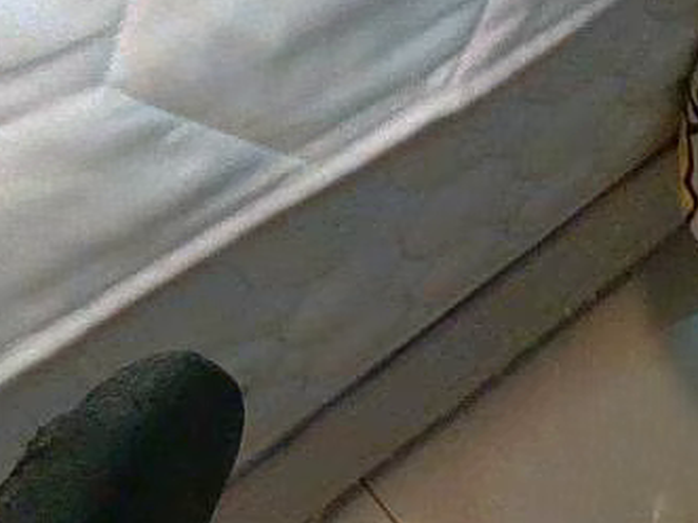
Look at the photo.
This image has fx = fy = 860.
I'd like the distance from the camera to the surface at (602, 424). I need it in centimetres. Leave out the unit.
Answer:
73
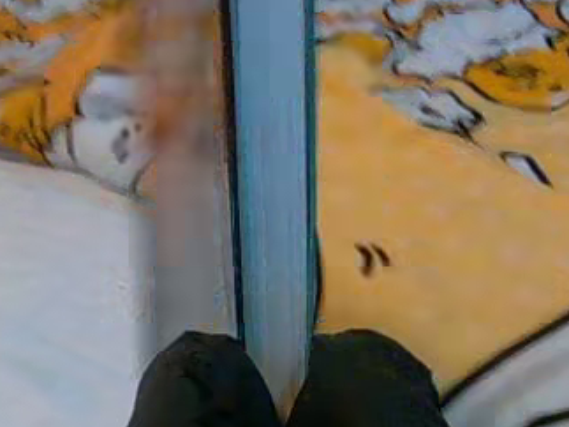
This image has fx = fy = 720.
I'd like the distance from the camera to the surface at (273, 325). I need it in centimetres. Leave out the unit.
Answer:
9
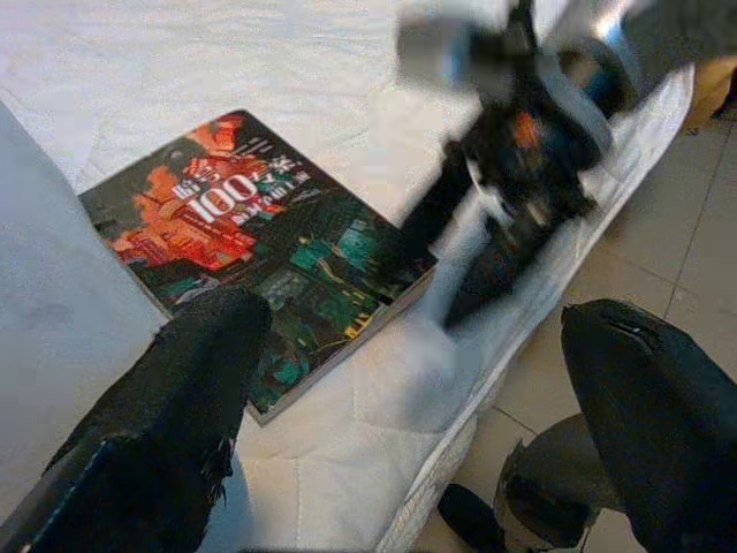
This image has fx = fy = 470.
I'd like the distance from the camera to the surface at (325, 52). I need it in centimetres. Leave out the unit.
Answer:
48
